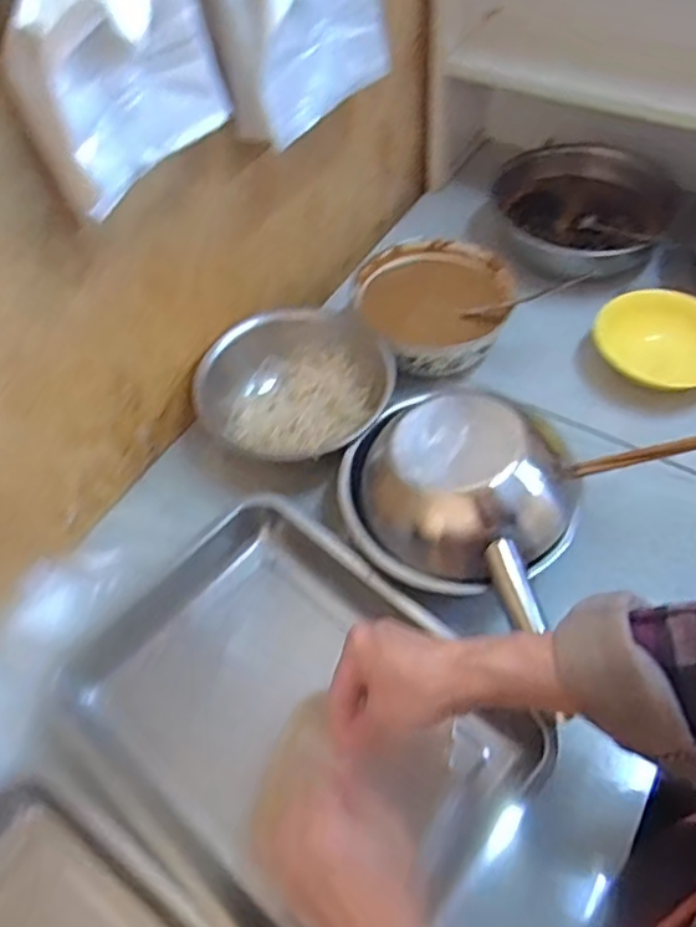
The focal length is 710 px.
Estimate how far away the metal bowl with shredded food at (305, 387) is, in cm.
84.1
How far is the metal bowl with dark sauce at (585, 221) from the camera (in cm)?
102.4
